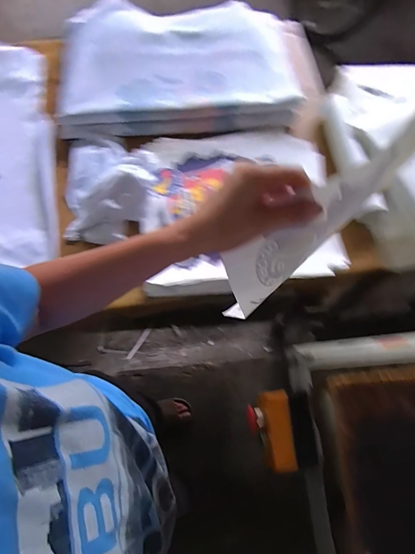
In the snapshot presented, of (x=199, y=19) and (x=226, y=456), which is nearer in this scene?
(x=199, y=19)

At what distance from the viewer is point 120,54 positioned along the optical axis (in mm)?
878

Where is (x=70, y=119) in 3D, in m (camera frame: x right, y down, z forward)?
(-0.310, -0.348, 0.823)

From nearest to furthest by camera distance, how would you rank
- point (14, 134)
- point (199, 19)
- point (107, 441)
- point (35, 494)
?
1. point (35, 494)
2. point (107, 441)
3. point (14, 134)
4. point (199, 19)

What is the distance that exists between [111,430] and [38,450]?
7.2 centimetres

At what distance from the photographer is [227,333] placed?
1.410 meters

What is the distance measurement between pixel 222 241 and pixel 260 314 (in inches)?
41.62

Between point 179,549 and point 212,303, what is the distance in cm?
87.1

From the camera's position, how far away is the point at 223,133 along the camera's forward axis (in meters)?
0.842

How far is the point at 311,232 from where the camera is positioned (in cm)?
34.6

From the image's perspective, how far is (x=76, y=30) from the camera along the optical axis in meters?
0.911

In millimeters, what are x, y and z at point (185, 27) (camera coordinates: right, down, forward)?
(-54, -607, 929)

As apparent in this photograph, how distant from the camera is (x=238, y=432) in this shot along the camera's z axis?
114.6 cm

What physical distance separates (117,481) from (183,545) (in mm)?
947

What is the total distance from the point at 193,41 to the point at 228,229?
800 millimetres

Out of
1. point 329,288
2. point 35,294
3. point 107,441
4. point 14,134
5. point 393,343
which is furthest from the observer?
point 329,288

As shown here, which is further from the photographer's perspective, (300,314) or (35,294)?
(300,314)

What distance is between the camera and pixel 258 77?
0.852 meters

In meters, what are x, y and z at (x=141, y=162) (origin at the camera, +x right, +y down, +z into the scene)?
(-0.146, -0.247, 0.796)

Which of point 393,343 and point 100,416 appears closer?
point 100,416

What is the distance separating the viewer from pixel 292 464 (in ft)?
1.563

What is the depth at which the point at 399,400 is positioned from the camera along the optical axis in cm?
47.3

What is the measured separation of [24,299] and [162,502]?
0.284 meters
